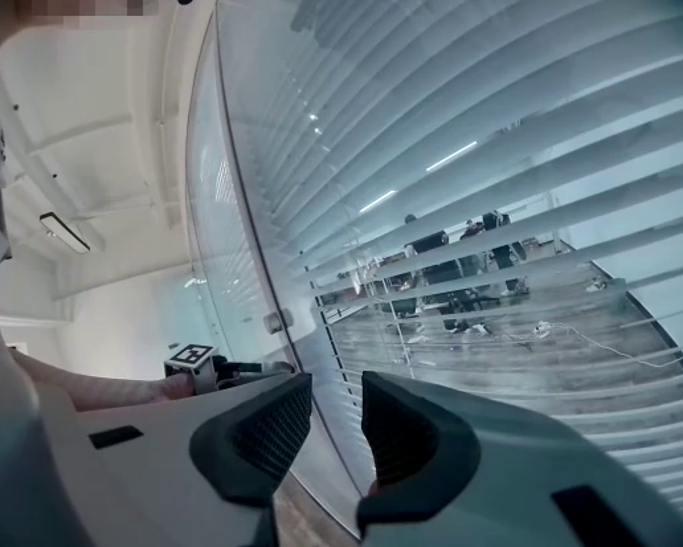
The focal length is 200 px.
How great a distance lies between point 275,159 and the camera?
25.3 centimetres

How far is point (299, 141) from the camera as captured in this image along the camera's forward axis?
20.9 cm

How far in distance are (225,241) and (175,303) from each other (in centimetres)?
269.9

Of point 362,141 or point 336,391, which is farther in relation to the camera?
point 336,391

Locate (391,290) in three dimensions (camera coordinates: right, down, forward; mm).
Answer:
(44, 15, 173)

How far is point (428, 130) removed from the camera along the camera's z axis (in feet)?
0.367

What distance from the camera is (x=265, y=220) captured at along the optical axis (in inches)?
11.70

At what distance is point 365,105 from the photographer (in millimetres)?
138

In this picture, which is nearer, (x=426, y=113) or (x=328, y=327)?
(x=426, y=113)

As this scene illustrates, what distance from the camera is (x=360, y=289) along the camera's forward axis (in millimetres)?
200

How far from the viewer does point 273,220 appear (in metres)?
0.291

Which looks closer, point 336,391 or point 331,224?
point 331,224

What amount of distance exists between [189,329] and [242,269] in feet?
9.241

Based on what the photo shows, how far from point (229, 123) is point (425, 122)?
0.371 metres

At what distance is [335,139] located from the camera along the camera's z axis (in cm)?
17.1

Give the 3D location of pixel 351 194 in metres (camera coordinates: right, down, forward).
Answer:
(0.009, -0.073, 0.177)

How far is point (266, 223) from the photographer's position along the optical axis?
29.7cm

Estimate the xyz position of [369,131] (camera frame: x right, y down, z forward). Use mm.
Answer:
(24, -116, 144)

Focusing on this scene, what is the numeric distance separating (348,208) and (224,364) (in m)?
0.280

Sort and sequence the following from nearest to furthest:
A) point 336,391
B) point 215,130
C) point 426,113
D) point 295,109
point 426,113, point 295,109, point 336,391, point 215,130

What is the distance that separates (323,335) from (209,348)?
184mm

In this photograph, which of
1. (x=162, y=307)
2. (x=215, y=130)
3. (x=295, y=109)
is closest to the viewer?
(x=295, y=109)

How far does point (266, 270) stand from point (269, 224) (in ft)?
0.239
